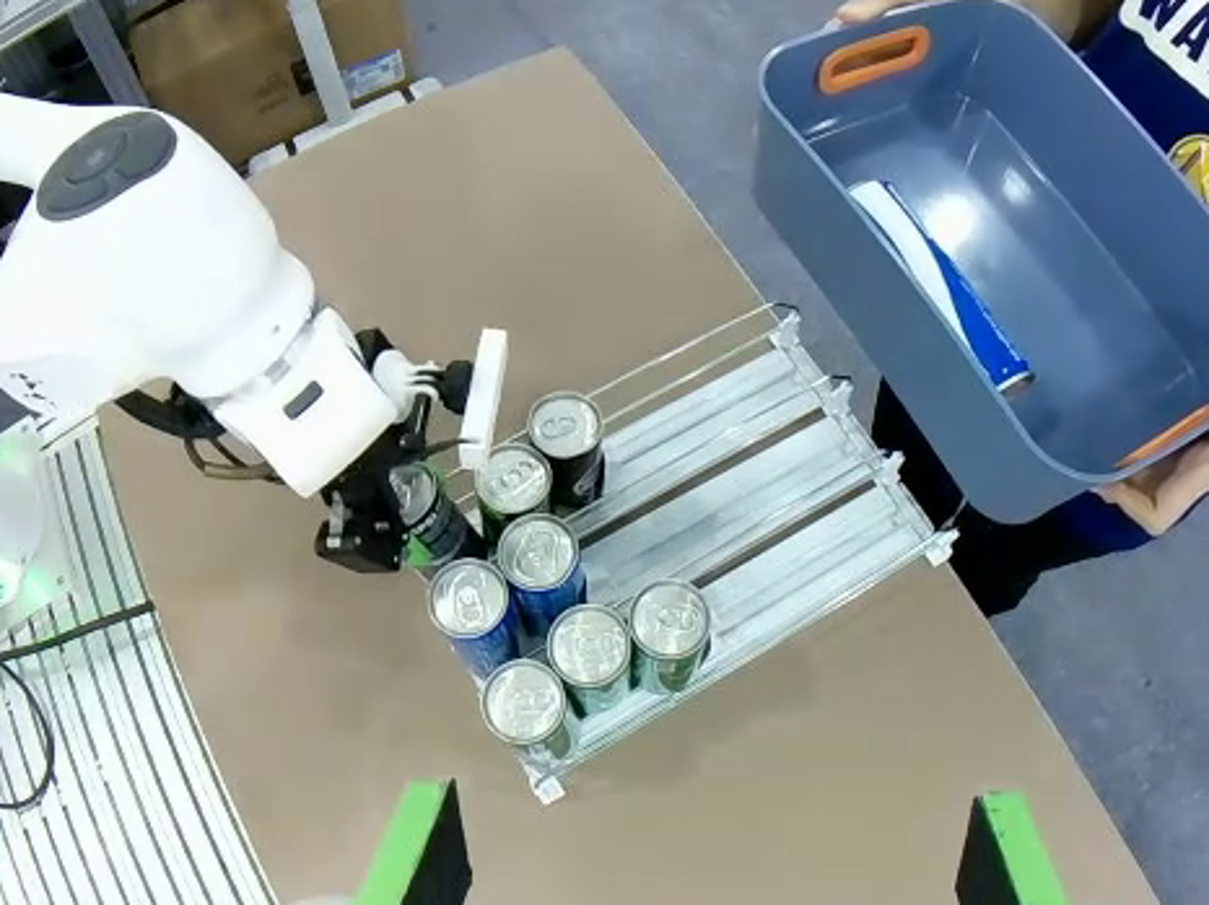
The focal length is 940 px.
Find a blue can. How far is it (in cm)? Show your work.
Location: (473, 610)
Endpoints: (446, 634), (509, 593)
Span in pixels = √((509 - 446)² + (634 - 593)²) = 75 px
Real span ≈ 4.7 cm
Depth = focal length · real span / span in pixels = 940 · 4.7 / 75 = 58.9 cm
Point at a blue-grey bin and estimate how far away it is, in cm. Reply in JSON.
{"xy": [1101, 265], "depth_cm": 54.9}
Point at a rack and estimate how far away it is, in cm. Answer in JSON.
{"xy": [748, 488], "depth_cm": 75.4}
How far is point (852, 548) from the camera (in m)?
0.744
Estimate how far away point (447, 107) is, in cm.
87.8
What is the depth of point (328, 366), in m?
0.422
